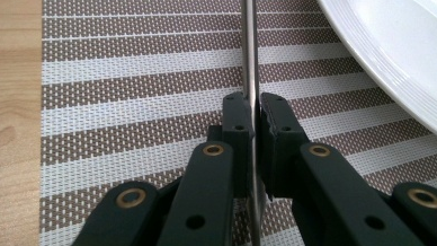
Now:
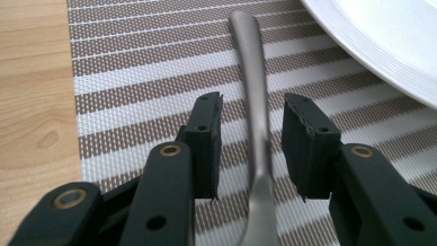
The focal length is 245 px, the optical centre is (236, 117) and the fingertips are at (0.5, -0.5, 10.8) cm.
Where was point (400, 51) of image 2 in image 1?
[411, 70]
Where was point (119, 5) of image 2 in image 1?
out of view
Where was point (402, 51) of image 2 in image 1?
[413, 70]
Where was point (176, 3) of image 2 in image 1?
out of view
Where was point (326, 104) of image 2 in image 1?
[328, 120]
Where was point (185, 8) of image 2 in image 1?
out of view
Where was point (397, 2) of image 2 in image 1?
[412, 19]
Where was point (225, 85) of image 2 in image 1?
[222, 89]
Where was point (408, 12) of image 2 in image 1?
[422, 30]
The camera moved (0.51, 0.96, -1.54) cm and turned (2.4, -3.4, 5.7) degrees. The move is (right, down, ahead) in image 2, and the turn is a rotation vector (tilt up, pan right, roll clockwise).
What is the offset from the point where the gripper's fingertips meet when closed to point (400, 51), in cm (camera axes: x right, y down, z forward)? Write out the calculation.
Same point in image 1: (411, 70)
Lens distortion: small
With the camera's turn undone = (411, 70) rotated by (-2.4, 3.4, -5.7) degrees = (427, 60)
Disparity in x = 427 - 400 = 27 px
Pixels from centre = 427 - 236 = 191 px
Depth = (focal length * move right - pixels from centre * move ahead) / disparity = (245 * 0.51 - 191 * (-1.54)) / 27 = (124.95 - (-294.14)) / 27 = 419.09 / 27 = 15.5 cm
Right of the camera = (x - centre x) * depth / focal length = (400 - 236) * 15.5 / 245 = 10.4 cm
Down from the camera = (y - centre y) * depth / focal length = (51 - 117) * 15.5 / 245 = -4.2 cm
Offset = (right, down, depth) - fingertips = (10.4, -4.2, 15.5) - (0.5, -0.5, 10.8) = (9.9, -3.7, 4.7) cm
Would the fingertips close on that exact spot? no
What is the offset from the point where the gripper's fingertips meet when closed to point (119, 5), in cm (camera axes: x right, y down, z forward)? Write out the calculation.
Same point in image 1: out of view, so can't triangulate
Depth ~ 15.2 cm
Right of the camera = (x - centre x) * depth / focal length = (119 - 236) * 15.2 / 245 = -7.3 cm
Down from the camera = (y - centre y) * depth / focal length = (5 - 117) * 15.2 / 245 = -6.9 cm
Offset = (right, down, depth) - fingertips = (-7.3, -6.9, 15.2) - (0.5, -0.5, 10.8) = (-7.8, -6.4, 4.4) cm
Would the fingertips close on that exact spot? no
